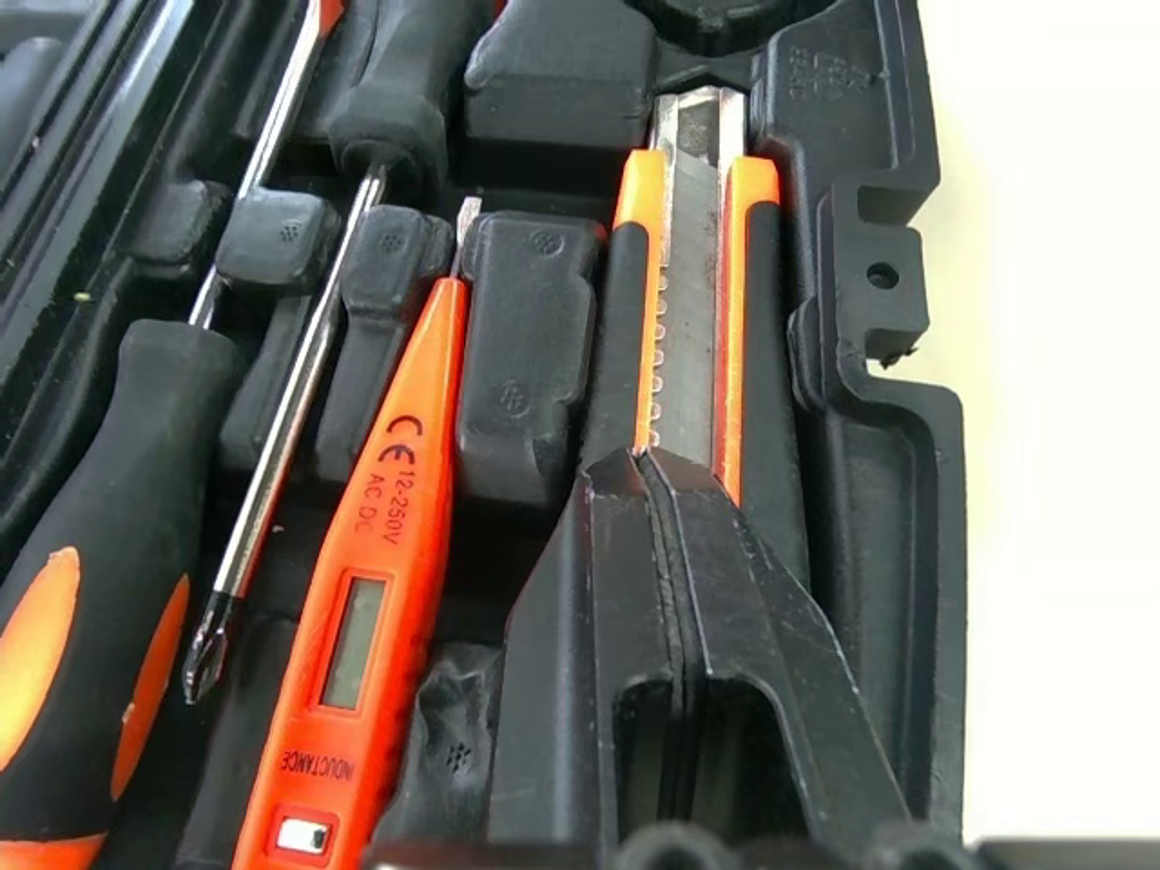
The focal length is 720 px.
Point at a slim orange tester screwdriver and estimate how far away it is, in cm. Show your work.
Position in the image: (372, 597)
Edge pixels: (331, 527), (445, 558)
Size in the image = sqrt((445 - 331)^2 + (558 - 527)^2) = 118 px
True size ≈ 1.6 cm
Depth = focal length * true size / size in the image = 720 * 1.6 / 118 = 9.8 cm
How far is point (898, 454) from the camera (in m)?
0.099
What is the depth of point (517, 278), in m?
0.113
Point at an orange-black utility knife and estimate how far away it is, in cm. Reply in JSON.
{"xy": [698, 309], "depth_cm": 11.3}
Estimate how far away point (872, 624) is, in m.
0.092
